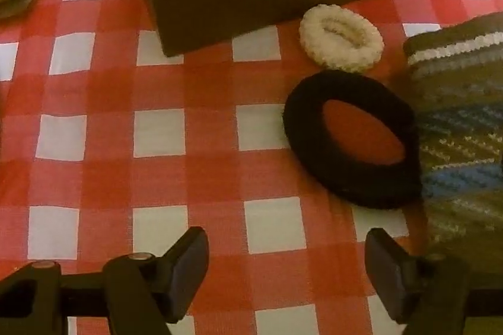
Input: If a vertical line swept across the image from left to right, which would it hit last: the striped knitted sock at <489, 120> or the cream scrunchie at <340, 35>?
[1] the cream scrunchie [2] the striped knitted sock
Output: [2]
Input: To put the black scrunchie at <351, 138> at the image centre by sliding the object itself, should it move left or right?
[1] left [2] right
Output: [1]
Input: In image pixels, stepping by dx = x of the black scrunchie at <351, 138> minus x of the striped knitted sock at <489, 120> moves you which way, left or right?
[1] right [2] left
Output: [2]
